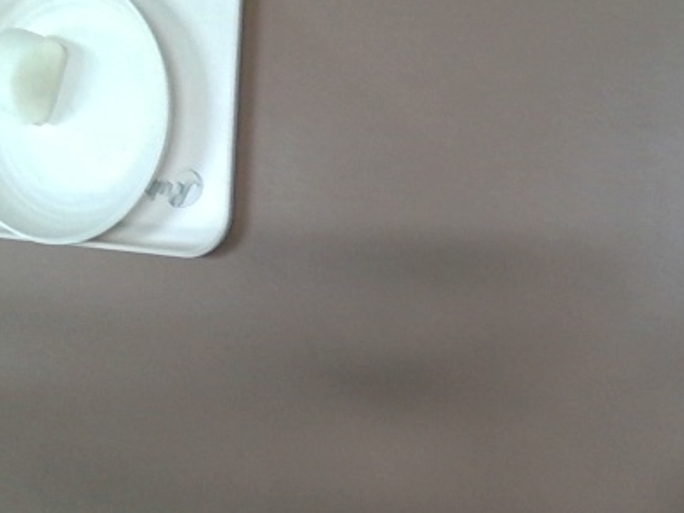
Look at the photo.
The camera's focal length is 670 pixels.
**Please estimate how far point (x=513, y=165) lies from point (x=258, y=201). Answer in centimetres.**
18.0

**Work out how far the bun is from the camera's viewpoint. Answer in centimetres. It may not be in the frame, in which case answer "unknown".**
50.3

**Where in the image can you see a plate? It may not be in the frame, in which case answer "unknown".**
(x=104, y=162)

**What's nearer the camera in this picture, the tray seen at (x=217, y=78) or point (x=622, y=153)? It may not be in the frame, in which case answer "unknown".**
point (x=622, y=153)

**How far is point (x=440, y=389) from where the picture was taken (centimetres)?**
44.3

